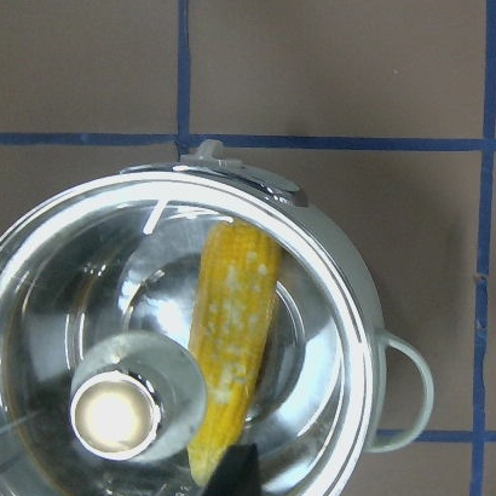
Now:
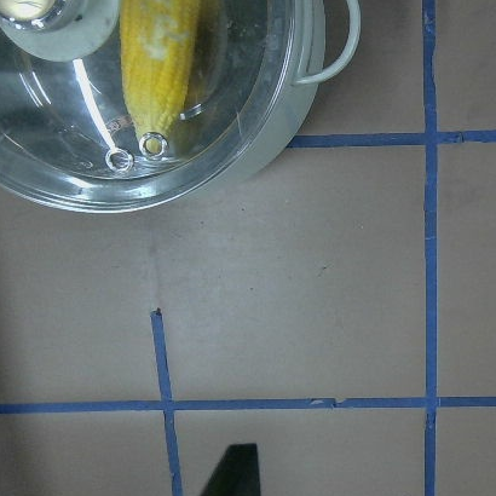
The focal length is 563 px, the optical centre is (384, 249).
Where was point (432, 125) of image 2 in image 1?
[480, 424]
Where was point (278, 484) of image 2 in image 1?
out of view
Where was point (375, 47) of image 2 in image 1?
[427, 349]
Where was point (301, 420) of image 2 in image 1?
out of view
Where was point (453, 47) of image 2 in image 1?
out of view
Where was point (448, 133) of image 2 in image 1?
[495, 432]
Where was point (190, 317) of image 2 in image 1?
out of view
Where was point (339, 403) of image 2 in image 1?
out of view
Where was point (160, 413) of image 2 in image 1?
out of view
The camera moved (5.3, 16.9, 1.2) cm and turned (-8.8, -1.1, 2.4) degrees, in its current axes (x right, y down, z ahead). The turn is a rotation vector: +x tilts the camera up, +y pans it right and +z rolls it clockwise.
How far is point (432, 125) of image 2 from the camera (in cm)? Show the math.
Same point in image 1: (480, 424)
Lens distortion: small
Without the rotation = (480, 424) rotated by (8.8, 1.1, -2.4) degrees = (493, 329)
Disparity in y = 329 - 125 = 204 px
Pixels from centre = 329 - 249 = 80 px
Depth = (focal length * move down - pixels from centre * move ahead) / disparity = (563 * 16.9 - 80 * 1.2) / 204 = (9514.7 - 96) / 204 = 9418.7 / 204 = 46.2 cm
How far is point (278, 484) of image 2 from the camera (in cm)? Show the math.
Same point in image 1: out of view, so can't triangulate
Depth by eye ≈ 54.0 cm
